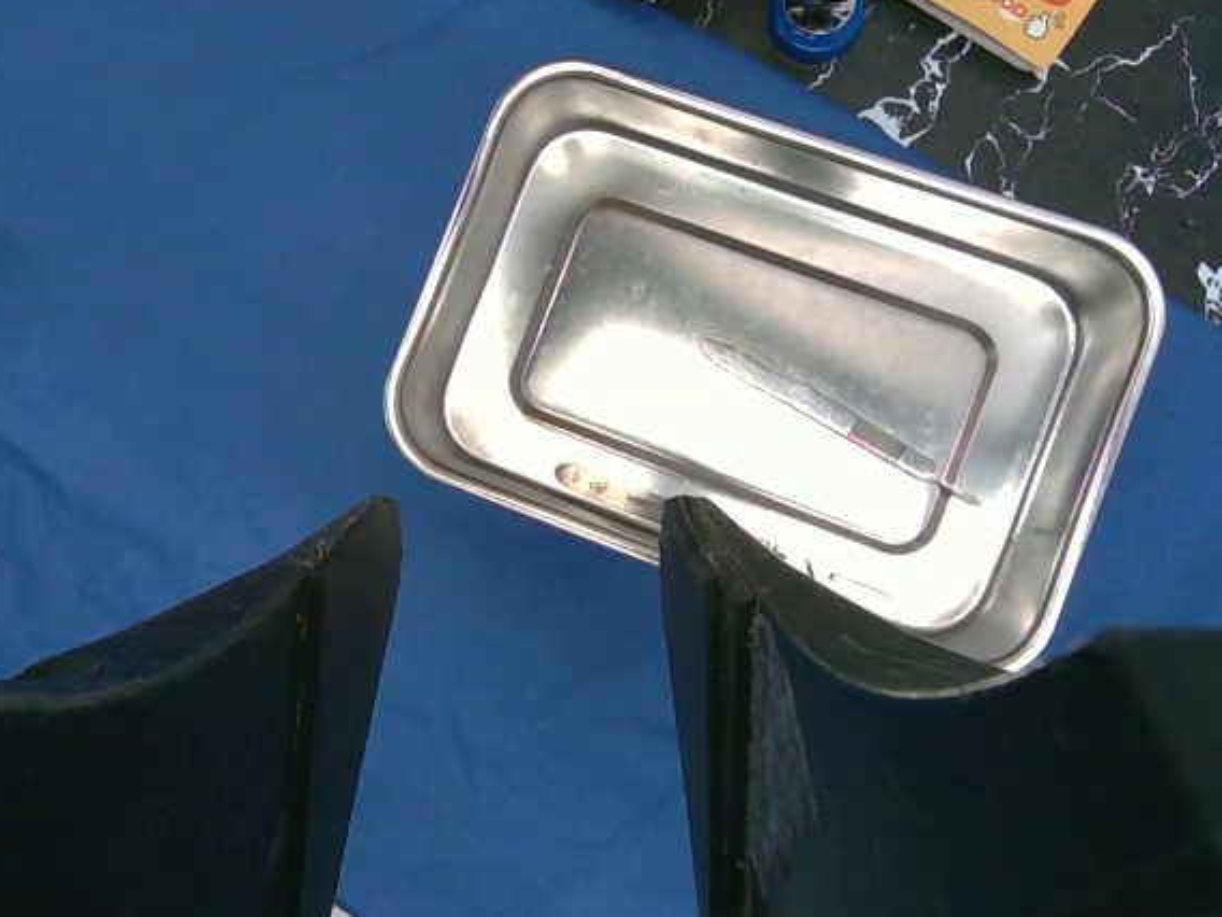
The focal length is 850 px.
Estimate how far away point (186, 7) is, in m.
0.368
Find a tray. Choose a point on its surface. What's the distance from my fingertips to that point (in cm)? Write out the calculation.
Where the fingertips would meet: pixel (527, 510), depth ≈ 14.9 cm
Tray: pixel (689, 298), depth ≈ 33.7 cm
Ahead = object depth − fingertip depth = 33.7 − 14.9 = 18.8 cm
Right of the fingertips ≈ 5.4 cm
Down from the fingertips ≈ -6.3 cm
Straight-line distance = √(ahead² + right² + down²) = √(18.8² + 5.4² + (-6.3)²) = 20.5 cm
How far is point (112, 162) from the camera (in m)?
0.368
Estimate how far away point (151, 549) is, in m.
0.354
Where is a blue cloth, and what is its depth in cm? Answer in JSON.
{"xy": [181, 117], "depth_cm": 36.6}
